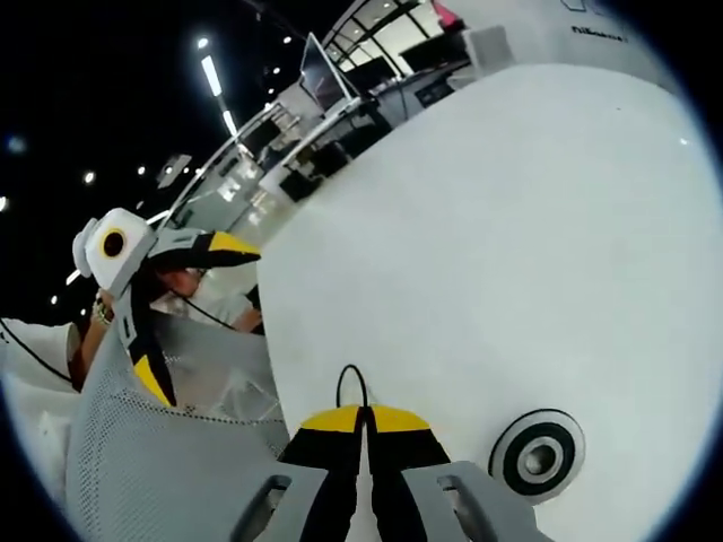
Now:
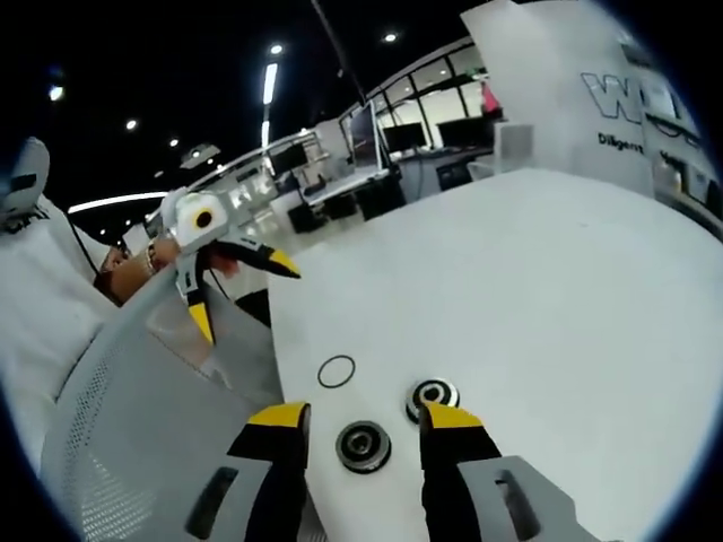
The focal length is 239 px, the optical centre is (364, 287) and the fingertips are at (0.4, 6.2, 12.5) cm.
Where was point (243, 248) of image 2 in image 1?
[176, 252]
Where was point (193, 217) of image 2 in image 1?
[100, 248]
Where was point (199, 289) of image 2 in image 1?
[139, 336]
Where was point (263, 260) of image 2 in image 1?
[205, 254]
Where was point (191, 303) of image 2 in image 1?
[135, 359]
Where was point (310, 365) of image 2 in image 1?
[315, 380]
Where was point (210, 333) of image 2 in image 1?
[162, 390]
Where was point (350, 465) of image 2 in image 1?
out of view
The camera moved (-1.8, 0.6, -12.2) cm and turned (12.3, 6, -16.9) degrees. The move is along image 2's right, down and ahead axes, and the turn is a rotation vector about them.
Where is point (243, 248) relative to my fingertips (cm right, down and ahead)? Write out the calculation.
Same point in image 1: (176, 252)
Lens distortion: too large to triangulate
Depth by eye ≈ 28.4 cm
Right of the camera ≈ -16.0 cm
Down from the camera ≈ -5.0 cm
From the fingertips = (right, down, depth) − fingertips = (-16.0, -5.0, 28.4) − (0.4, 6.2, 12.5) = (-16.4, -11.2, 15.9) cm
Would the fingertips close on that exact spot? no
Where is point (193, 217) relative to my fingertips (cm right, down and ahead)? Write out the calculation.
Same point in image 1: (100, 248)
Lens distortion: too large to triangulate
Depth by eye ≈ 22.0 cm
Right of the camera ≈ -20.1 cm
Down from the camera ≈ -8.2 cm
From the fingertips = (right, down, depth) − fingertips = (-20.1, -8.2, 22.0) − (0.4, 6.2, 12.5) = (-20.5, -14.4, 9.5) cm
Would the fingertips close on that exact spot? no
